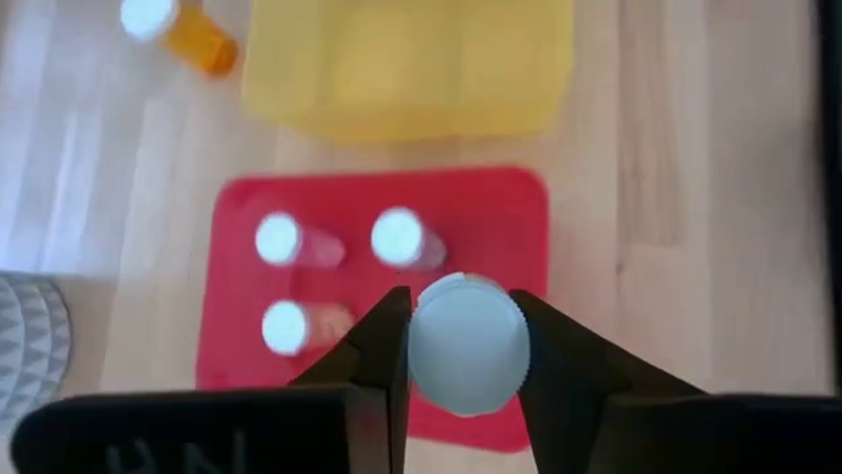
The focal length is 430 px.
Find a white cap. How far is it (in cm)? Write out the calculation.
Pixel: (469, 331)
Endpoints: (469, 275), (469, 415)
Span in pixels = 415 - 275 = 140 px
Physical span ≈ 2.9 cm
Depth = focal length · physical span / span in pixels = 430 · 2.9 / 140 = 8.9 cm
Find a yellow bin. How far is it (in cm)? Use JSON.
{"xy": [372, 70], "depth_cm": 30.2}
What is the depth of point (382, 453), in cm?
6.1
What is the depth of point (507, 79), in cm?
27.2
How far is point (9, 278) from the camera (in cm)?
34.5
